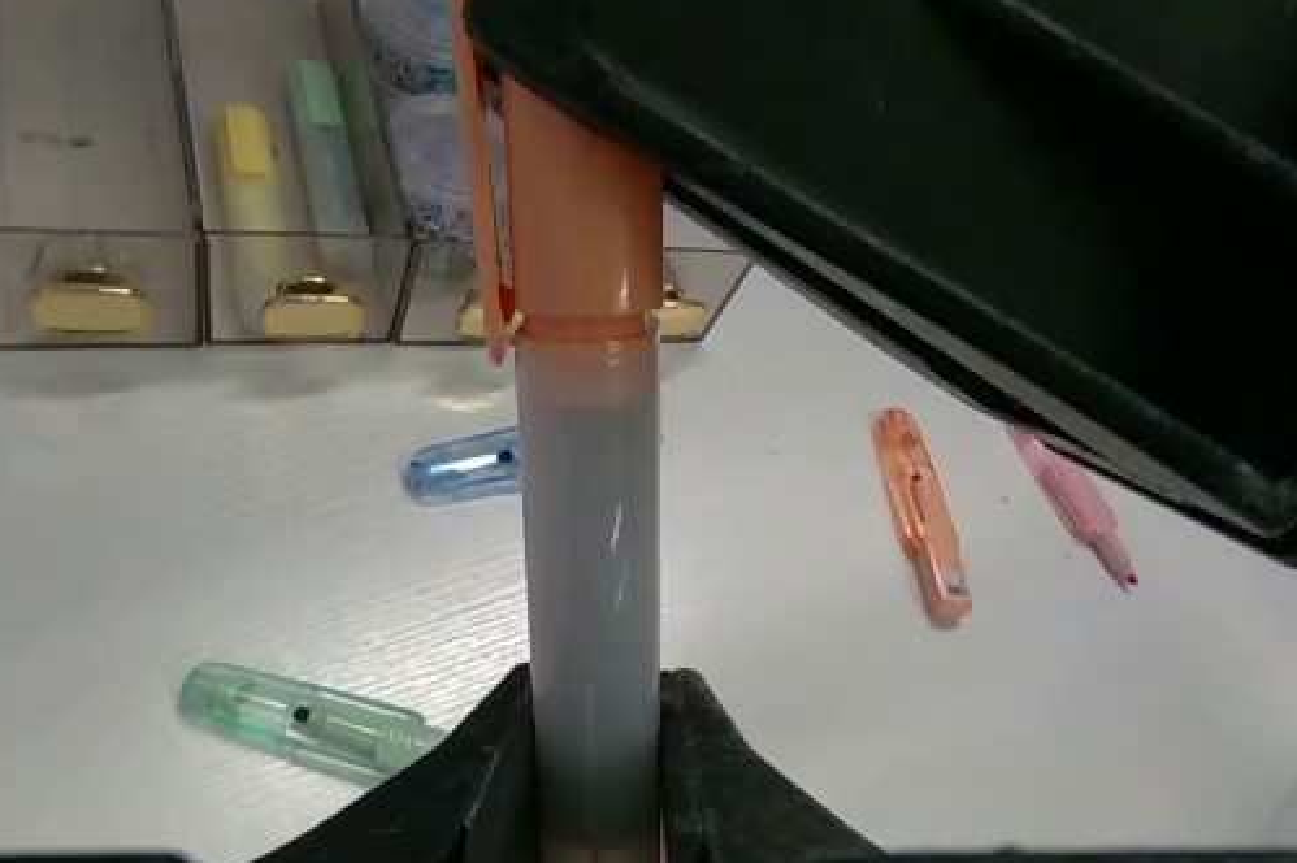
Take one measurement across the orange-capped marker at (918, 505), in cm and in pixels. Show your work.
Actual span ≈ 11.6 cm
Edges: (887, 412), (956, 620)
Apparent span = √((956 - 887)² + (620 - 412)²) = 219 px
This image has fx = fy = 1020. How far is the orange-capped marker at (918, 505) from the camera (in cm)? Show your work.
Depth = focal length × actual span / apparent span = 1020 × 11.6 / 219 = 54.0 cm
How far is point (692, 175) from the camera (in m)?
0.083
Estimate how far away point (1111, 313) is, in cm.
8.3
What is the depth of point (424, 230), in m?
0.448
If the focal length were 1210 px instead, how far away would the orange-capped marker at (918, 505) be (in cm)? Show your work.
Depth = focal length × actual span / apparent span = 1210 × 11.6 / 219 = 64.1 cm
